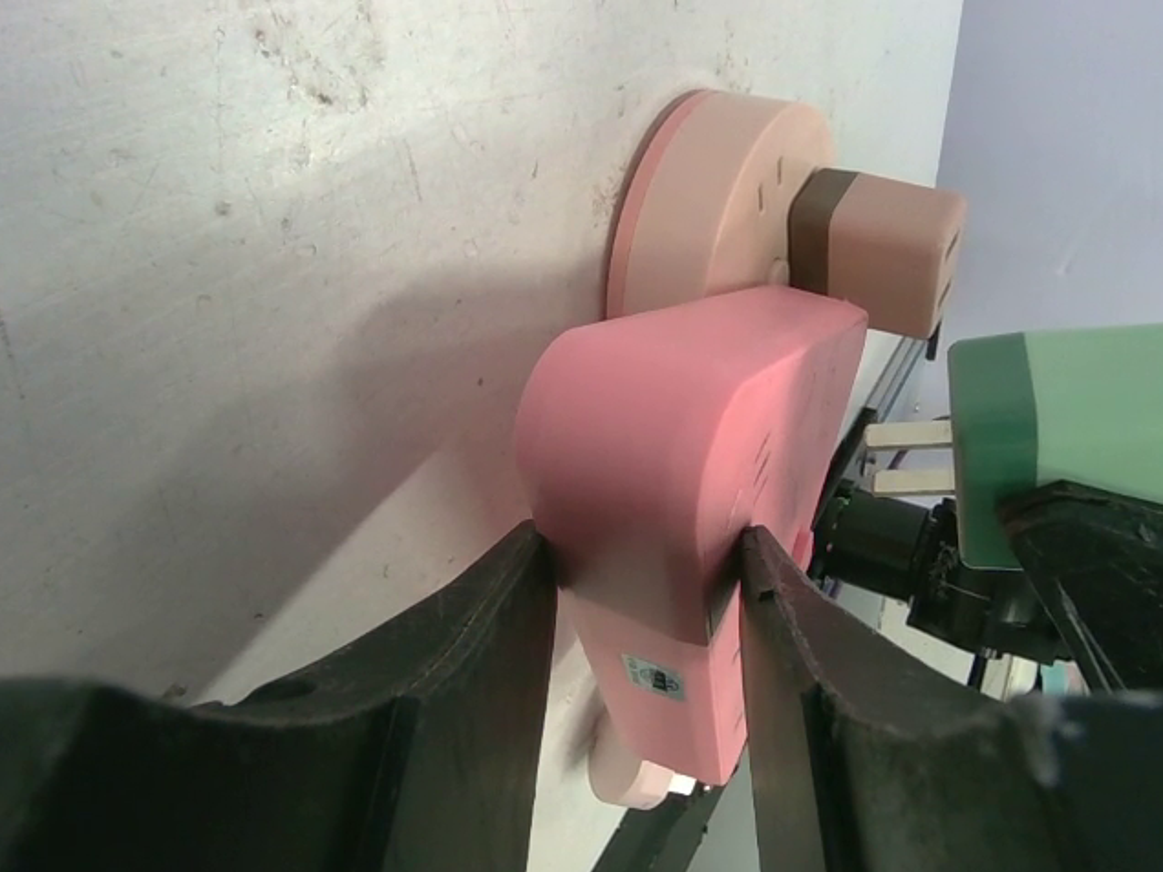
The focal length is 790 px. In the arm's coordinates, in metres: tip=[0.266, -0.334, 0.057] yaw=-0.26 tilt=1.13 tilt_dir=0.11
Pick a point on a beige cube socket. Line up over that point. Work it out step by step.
Beige cube socket: at (873, 223)
Where the gripper would land: (442, 470)
Offset right in the image ≈ 0.117 m
Offset up in the image ≈ 0.031 m
Image right, in the arm's axes = (cos(yaw), sin(yaw)) = (cos(-0.26), sin(-0.26)) = (0.966, -0.257)
Image up, in the arm's axes = (-sin(yaw), cos(yaw)) = (0.257, 0.966)
Move = offset right * image right + offset up * image up = 0.117 * (0.966, -0.257) + 0.031 * (0.257, 0.966) = (0.121, 0.000) m
Goal = tip + move = (0.266, -0.334) + (0.121, 0.000) = (0.387, -0.334) m
Distance to move = sqrt(0.121^2 + 0.000^2) = 0.121 m
Lined up to begin with (within 0.02 m)? 0.121 >= 0.02, so no
